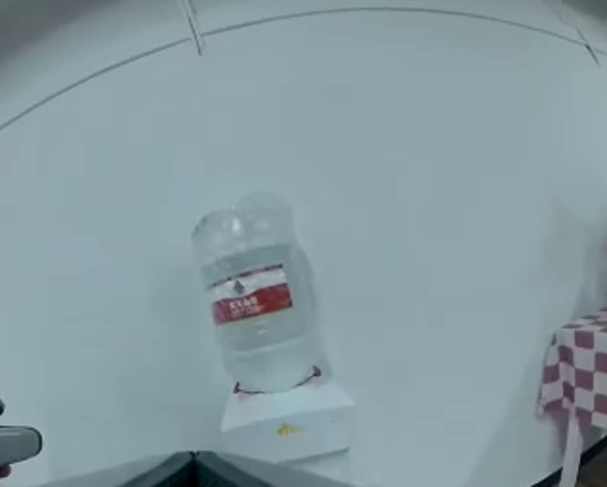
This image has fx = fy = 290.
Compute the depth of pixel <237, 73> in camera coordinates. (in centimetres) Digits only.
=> 93.5
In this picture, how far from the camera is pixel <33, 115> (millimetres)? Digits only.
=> 795
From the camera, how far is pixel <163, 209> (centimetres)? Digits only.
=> 80.6
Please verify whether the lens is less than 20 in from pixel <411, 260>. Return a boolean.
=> false
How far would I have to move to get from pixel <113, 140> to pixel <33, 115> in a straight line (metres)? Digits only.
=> 0.434
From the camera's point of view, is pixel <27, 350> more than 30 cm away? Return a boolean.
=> true
